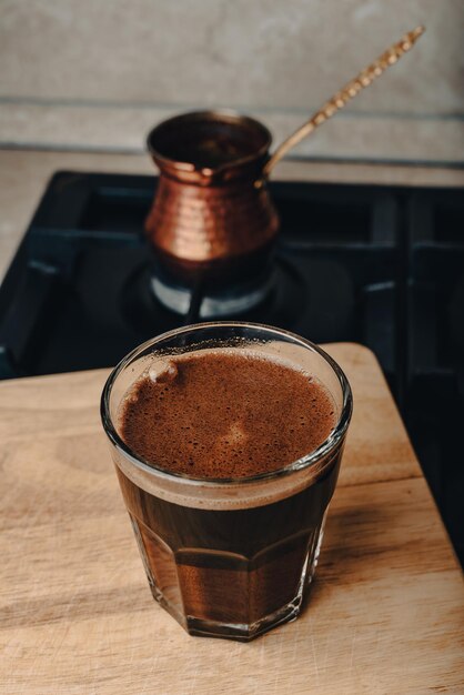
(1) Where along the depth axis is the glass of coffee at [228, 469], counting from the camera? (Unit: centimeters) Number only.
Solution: 43.1
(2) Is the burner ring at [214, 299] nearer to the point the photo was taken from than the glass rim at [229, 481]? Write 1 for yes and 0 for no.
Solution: 0
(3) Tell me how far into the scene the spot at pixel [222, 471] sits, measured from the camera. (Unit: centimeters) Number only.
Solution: 43.0
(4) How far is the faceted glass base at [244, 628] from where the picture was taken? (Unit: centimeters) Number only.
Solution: 46.4
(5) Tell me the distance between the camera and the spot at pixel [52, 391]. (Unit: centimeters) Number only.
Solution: 55.6
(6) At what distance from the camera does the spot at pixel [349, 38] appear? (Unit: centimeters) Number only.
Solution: 71.2
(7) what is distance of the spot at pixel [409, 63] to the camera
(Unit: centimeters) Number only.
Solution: 71.9
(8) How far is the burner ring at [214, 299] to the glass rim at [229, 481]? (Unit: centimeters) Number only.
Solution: 23.5
